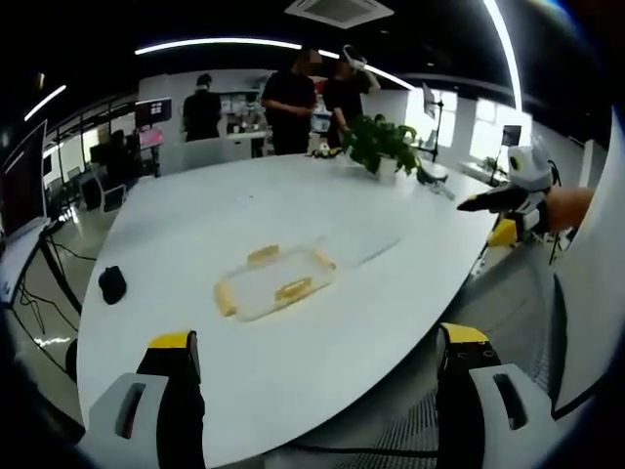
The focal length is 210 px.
Q1. the white table near (293, 195) further than 100 cm from cam
A1. No

Q2. Compared with the potted plant near (381, 145), is the point at (456, 113) farther from the camera?
A2. Yes

Q3. Figure out whether the point at (270, 182) or the point at (248, 289) is nearer the camera.
A3. point at (248, 289)

